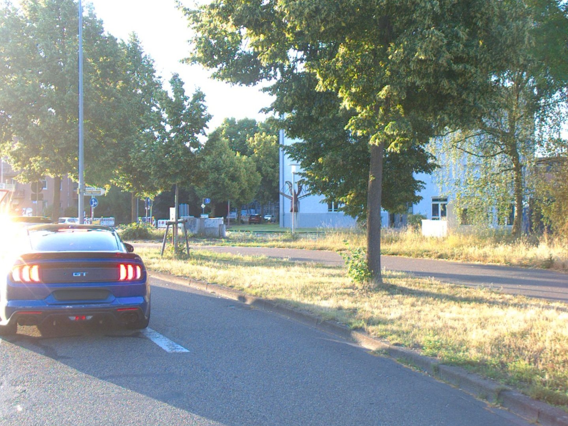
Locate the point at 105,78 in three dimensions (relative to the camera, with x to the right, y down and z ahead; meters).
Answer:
(-7.81, -5.58, 27.76)

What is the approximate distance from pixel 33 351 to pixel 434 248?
15766mm

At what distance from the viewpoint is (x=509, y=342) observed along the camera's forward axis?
6788 mm

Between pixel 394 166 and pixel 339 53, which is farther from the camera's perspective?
pixel 394 166

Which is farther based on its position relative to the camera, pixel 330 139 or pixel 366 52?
pixel 330 139

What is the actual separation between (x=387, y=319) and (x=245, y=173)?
234 ft

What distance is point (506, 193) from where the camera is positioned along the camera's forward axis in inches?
998

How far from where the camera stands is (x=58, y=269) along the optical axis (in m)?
7.22

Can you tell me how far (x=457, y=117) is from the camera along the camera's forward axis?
10626 mm

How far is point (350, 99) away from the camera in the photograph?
1108cm

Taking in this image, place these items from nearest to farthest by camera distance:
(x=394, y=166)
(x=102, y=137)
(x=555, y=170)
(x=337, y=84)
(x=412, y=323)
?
(x=412, y=323) < (x=337, y=84) < (x=394, y=166) < (x=555, y=170) < (x=102, y=137)

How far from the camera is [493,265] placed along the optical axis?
53.7ft

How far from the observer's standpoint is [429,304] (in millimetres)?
9913

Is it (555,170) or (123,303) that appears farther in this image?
(555,170)

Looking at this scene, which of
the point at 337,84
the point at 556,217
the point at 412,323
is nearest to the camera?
the point at 412,323

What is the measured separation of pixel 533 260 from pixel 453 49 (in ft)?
29.0

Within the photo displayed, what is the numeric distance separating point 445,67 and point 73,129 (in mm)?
18947

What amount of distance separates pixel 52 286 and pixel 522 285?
9330 mm

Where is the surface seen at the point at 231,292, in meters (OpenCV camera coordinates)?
(-1.04, 1.48, 12.55)

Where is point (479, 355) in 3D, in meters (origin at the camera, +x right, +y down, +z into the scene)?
(1.92, 1.34, 6.33)

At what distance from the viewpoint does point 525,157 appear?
27.7m

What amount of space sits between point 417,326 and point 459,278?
22.1 feet

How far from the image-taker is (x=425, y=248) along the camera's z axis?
68.5 ft
